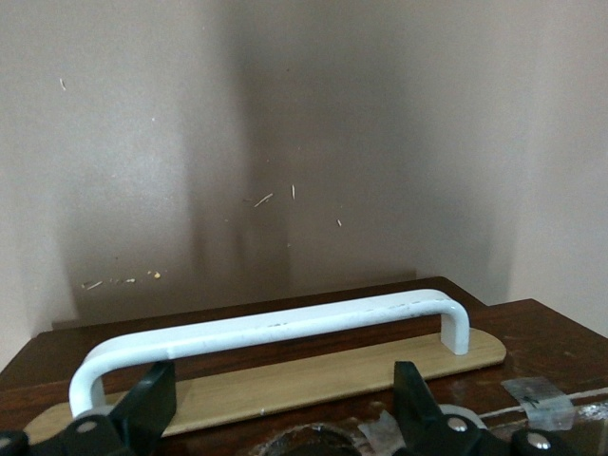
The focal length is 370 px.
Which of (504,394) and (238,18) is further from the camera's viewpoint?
(238,18)

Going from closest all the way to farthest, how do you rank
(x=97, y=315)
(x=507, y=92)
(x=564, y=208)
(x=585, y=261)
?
(x=97, y=315)
(x=507, y=92)
(x=564, y=208)
(x=585, y=261)

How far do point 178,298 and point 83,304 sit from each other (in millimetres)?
69

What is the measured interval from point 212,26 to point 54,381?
0.801ft

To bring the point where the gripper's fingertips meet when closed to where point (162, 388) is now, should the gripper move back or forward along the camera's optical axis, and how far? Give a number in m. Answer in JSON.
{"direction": "back", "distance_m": 0.025}

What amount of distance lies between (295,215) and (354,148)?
7.1cm

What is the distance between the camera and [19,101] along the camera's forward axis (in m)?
0.232

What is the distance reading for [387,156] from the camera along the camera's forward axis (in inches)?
11.86

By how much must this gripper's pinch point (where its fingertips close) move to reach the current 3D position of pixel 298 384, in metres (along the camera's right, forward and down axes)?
(0.007, -0.002, 0.005)

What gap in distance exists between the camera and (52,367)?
9.07 inches

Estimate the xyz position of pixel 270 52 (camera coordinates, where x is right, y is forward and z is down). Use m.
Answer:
(-0.026, 0.259, -0.127)

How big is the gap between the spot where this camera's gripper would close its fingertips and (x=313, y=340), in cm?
4.5

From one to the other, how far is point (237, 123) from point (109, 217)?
0.114 meters

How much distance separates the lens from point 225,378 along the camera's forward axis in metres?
0.167

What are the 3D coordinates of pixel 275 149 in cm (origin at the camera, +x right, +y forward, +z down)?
(-2.4, 27.9, -6.2)

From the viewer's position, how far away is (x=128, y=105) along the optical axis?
247 millimetres

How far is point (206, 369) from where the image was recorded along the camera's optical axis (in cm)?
18.1

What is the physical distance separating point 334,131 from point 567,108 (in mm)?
219

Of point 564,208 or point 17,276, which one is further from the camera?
point 564,208

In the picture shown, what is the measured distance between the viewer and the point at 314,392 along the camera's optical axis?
0.157m

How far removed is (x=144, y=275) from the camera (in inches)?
11.06

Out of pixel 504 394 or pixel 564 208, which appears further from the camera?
pixel 564 208

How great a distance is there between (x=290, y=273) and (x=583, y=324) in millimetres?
344

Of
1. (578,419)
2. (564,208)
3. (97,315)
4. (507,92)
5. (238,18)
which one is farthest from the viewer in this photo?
(564,208)

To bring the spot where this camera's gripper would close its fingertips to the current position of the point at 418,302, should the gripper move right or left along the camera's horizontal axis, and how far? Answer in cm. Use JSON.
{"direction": "right", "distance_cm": 6.0}

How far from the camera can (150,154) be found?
0.259 meters

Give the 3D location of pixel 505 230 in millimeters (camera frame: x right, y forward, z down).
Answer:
(190, 349, -2)
